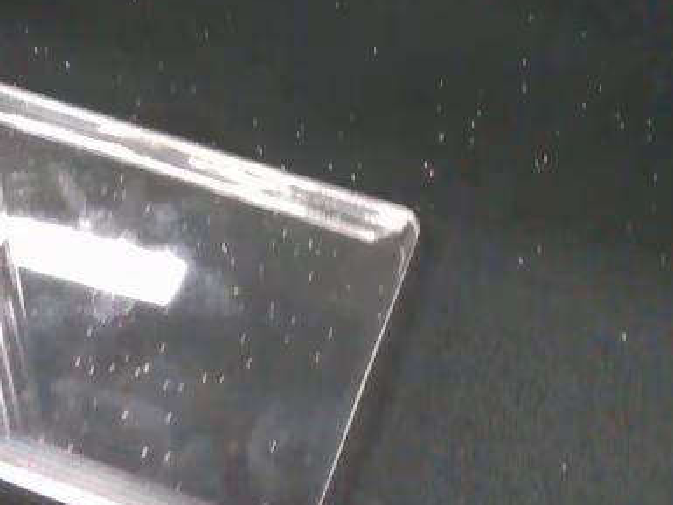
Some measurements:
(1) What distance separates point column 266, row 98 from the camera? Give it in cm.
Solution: 31.1cm
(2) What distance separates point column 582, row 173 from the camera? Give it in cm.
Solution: 30.6cm
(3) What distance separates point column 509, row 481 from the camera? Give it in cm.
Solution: 24.0cm
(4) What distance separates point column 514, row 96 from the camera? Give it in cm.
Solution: 32.4cm
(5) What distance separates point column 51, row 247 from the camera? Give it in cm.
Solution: 26.3cm
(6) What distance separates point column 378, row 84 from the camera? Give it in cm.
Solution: 32.1cm
